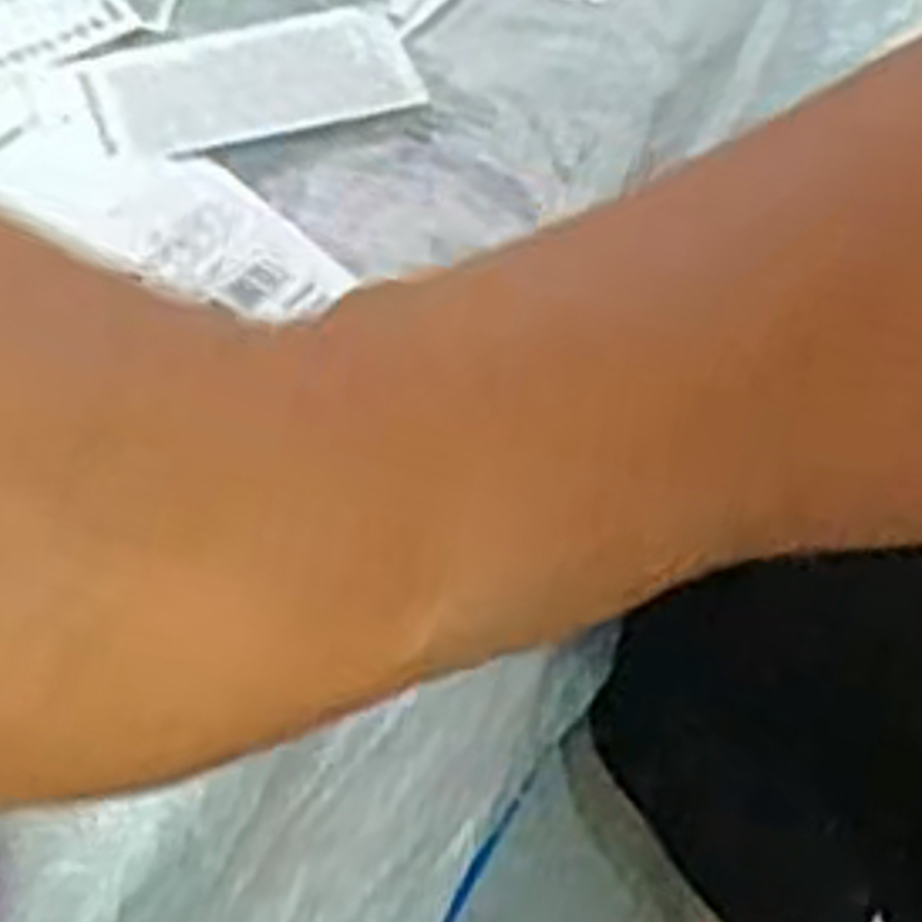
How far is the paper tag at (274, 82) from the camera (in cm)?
48.9
